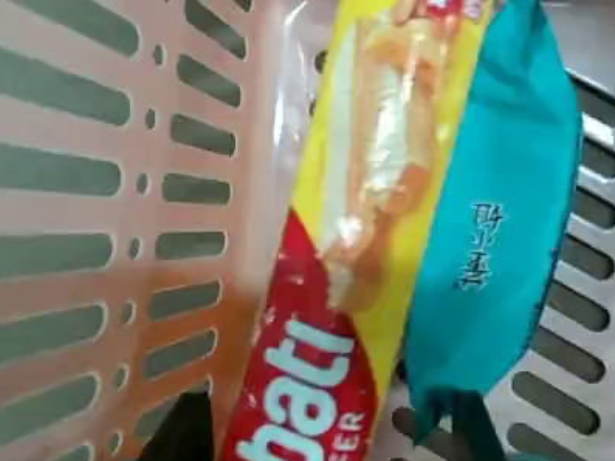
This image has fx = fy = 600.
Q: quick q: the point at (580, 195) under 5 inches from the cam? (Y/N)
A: N
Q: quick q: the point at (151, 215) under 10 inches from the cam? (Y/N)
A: Y
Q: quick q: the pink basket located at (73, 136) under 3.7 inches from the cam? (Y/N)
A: N
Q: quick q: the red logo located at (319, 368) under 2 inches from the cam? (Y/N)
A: N
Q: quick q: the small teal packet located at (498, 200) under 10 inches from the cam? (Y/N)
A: Y
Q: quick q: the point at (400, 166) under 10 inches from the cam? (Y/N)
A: Y
